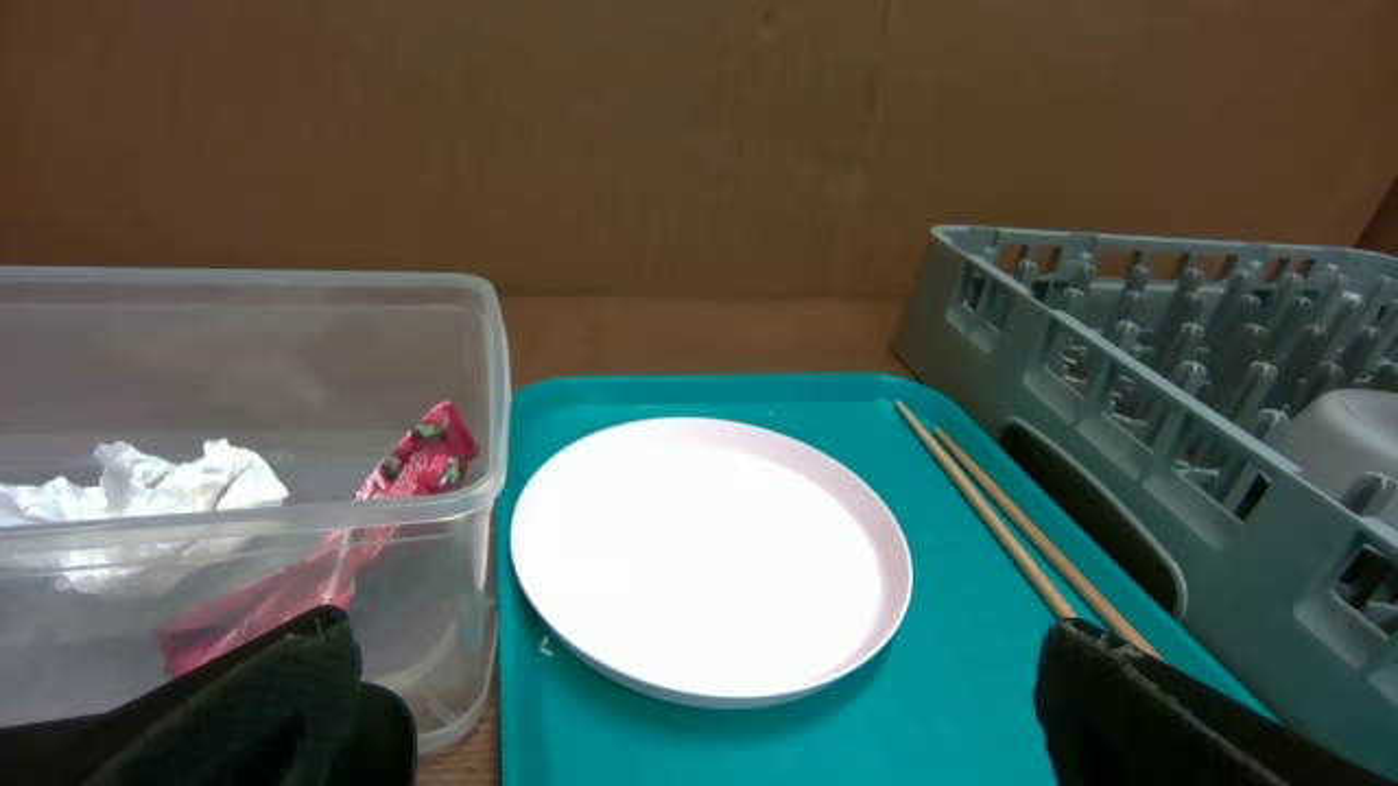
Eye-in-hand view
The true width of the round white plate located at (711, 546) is 18 cm.
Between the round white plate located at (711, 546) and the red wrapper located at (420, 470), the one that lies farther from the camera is the round white plate.
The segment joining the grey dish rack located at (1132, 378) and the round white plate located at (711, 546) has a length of 24 cm.
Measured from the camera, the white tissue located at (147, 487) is 28 cm away.
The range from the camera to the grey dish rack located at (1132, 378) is 37 cm.
